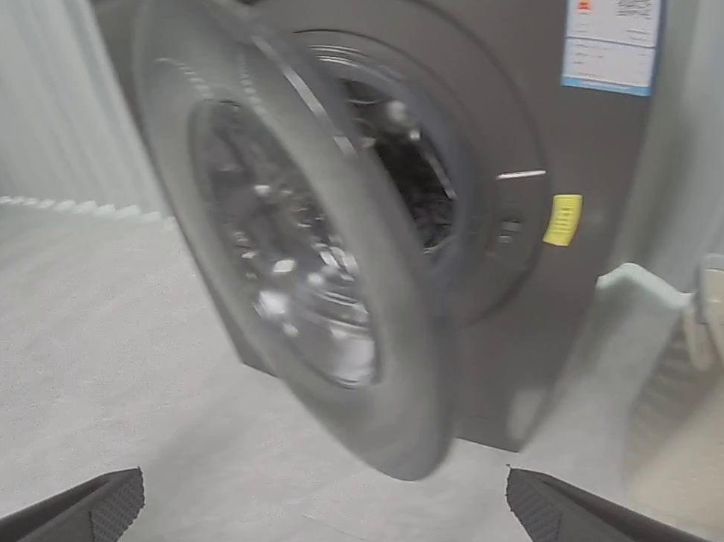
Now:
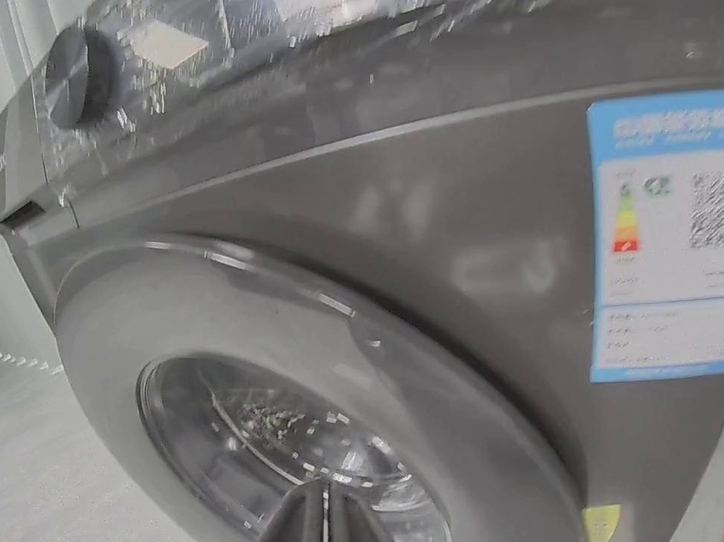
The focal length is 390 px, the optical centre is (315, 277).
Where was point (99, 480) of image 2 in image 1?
[97, 292]
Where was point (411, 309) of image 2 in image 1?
[464, 30]
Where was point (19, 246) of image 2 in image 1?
[120, 4]
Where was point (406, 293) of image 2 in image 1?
[463, 19]
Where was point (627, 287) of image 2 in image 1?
[583, 29]
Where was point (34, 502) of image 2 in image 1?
[32, 317]
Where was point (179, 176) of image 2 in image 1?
out of view
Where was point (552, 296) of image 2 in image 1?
[543, 27]
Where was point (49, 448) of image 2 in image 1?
[42, 271]
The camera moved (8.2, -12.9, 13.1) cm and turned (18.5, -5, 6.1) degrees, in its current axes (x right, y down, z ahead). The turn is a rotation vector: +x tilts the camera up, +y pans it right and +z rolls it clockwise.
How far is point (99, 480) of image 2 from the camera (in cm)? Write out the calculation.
Match in image 1: (97, 292)
Lens distortion: too large to triangulate
Depth ≈ 103.8 cm
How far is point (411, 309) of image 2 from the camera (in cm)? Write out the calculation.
Match in image 1: (464, 30)
Lens distortion: too large to triangulate
Depth ≈ 17.2 cm
